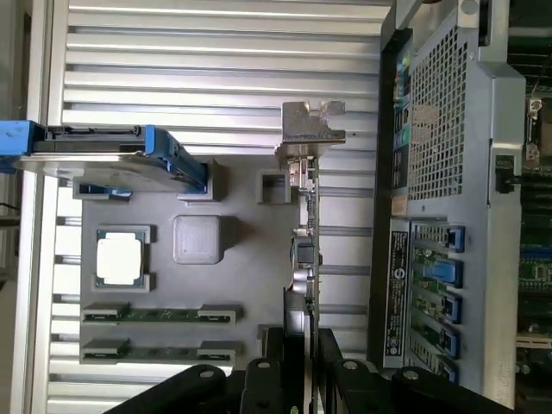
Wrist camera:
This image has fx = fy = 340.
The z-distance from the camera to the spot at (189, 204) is 34.0 cm.
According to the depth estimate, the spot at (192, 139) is 34.9 cm from the camera.
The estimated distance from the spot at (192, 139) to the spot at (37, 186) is 16.8 cm.
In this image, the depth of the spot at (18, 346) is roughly 34.2 cm.
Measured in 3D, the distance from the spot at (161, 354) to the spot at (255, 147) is 22.3 cm.
